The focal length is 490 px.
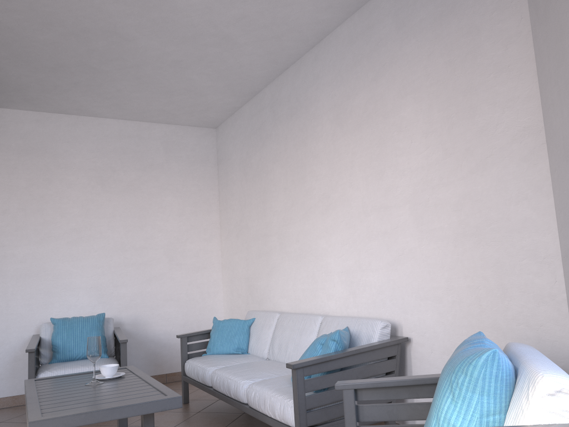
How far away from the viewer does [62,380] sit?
10.6ft

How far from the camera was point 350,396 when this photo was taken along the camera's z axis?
203cm

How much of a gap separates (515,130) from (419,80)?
2.50 ft

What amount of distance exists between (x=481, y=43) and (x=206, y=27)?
77.7 inches

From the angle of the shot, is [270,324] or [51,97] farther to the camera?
[51,97]

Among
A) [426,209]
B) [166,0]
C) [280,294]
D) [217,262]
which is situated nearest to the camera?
[426,209]

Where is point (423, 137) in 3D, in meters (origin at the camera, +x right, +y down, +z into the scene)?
(0.82, -0.45, 2.93)

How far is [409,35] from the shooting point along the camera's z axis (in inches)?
120

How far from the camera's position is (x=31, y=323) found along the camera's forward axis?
4795mm

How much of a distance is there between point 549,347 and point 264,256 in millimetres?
2925

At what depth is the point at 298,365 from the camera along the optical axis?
102 inches

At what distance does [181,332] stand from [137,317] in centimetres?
52

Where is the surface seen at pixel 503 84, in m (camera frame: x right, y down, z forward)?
(1.09, -0.64, 2.44)

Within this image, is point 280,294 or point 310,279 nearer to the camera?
point 310,279

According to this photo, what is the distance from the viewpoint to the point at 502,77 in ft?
8.05

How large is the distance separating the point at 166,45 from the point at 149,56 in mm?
238

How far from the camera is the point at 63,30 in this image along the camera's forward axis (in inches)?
139

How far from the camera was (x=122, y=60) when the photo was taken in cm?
406

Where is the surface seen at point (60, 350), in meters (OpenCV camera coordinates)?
(-2.02, 1.23, 4.44)

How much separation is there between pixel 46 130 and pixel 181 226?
172 cm

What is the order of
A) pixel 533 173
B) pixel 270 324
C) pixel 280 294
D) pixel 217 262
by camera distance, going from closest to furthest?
pixel 533 173 < pixel 270 324 < pixel 280 294 < pixel 217 262

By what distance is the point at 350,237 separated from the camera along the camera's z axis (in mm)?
3556

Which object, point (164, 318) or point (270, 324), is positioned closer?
point (270, 324)
